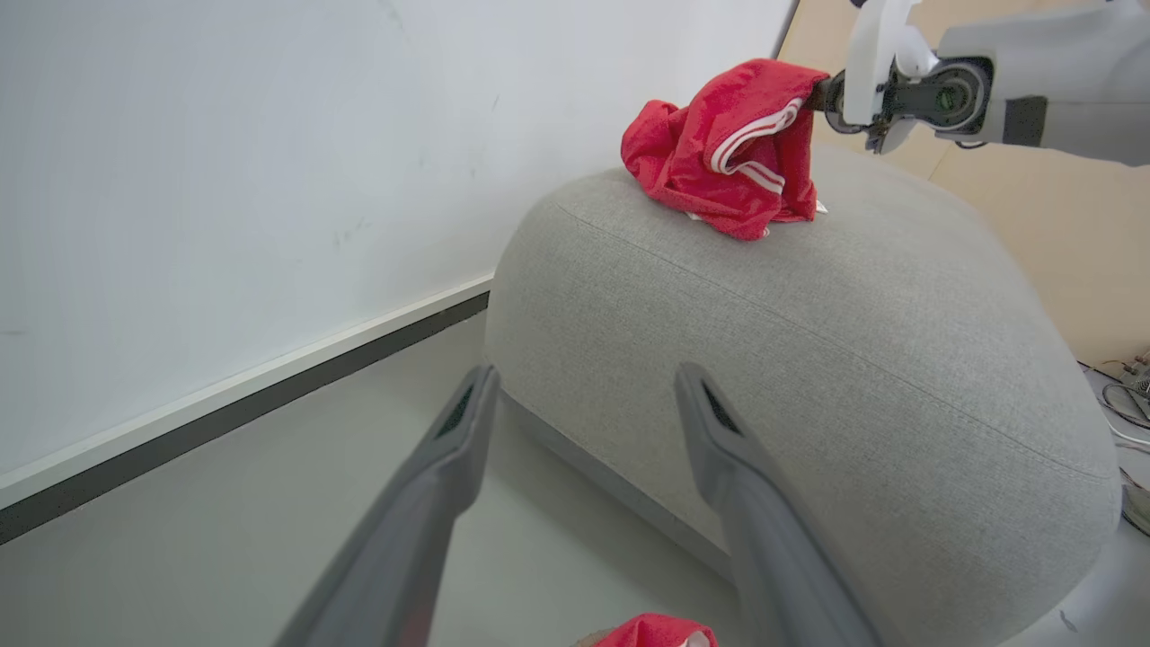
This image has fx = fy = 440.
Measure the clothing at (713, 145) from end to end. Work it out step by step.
Actual size ~ 16.8 cm
Edge pixels: (623, 137), (810, 154)
Apparent size = sqrt((810 - 623)**2 + (154 - 137)**2) = 188 px
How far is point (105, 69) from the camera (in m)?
0.277
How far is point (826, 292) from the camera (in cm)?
34.4
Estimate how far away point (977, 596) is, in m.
0.296
